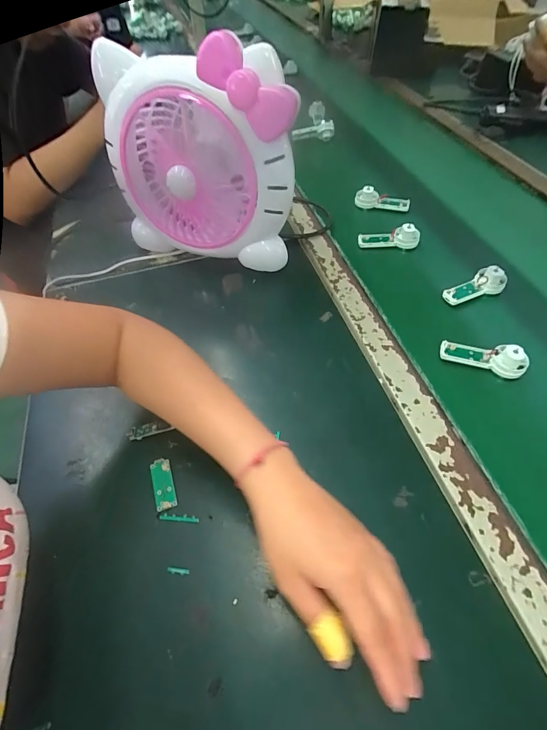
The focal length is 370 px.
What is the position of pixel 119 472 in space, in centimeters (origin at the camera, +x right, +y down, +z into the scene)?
(-15.8, 11.0, 37.7)

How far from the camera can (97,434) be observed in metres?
0.396

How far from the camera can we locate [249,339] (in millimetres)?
478

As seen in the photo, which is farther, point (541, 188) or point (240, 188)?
point (541, 188)

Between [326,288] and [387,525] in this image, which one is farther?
[326,288]

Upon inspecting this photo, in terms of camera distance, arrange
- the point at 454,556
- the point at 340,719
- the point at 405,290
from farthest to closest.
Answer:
1. the point at 405,290
2. the point at 454,556
3. the point at 340,719

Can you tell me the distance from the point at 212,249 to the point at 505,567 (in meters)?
0.494

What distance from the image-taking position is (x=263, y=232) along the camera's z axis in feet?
1.626

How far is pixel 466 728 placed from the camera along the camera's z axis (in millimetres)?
254

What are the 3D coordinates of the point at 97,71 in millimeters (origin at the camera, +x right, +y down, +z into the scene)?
(-210, -349, 437)

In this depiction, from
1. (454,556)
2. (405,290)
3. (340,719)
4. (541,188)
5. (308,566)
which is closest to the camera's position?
(308,566)

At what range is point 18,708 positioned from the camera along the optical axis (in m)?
0.267

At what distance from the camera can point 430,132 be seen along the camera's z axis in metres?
0.859

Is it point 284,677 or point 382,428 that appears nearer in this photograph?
point 284,677

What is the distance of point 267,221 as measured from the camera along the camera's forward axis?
0.485 metres

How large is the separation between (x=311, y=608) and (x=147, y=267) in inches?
20.11

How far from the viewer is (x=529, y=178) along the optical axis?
653 mm

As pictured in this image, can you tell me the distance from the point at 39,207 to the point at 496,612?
0.864 m

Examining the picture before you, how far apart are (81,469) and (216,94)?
41.8cm

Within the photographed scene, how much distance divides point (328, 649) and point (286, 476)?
0.106m

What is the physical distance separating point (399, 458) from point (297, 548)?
0.173 m

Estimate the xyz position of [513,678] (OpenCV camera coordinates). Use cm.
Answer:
(17.5, 22.9, 26.9)

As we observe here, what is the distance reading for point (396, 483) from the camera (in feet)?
1.158
